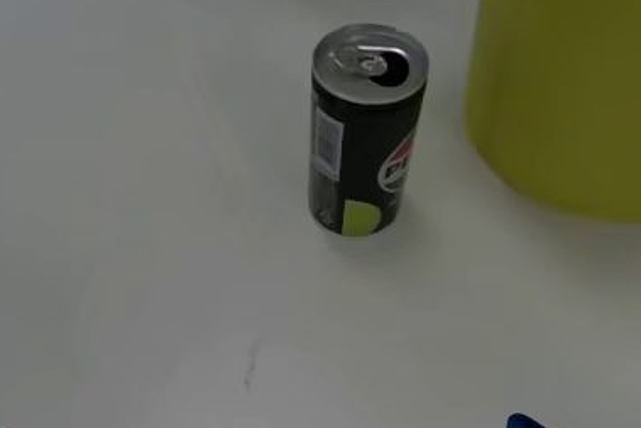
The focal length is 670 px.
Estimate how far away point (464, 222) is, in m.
0.37
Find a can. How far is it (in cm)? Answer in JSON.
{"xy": [366, 97], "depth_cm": 28.5}
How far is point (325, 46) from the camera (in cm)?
30.2
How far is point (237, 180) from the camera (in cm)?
39.0
